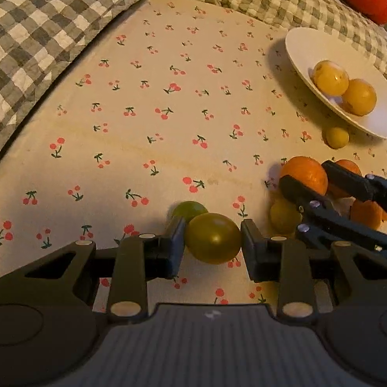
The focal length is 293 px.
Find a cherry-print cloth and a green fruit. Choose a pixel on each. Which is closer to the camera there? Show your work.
Cherry-print cloth: pixel (151, 108), depth ≈ 26.0 cm
Green fruit: pixel (214, 241), depth ≈ 14.4 cm
Comparison: 14.4 < 26.0
Answer: green fruit
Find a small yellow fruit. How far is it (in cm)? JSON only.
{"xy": [336, 136], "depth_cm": 30.6}
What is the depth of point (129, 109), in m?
0.250
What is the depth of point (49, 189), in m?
0.184
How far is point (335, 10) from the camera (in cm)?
45.4
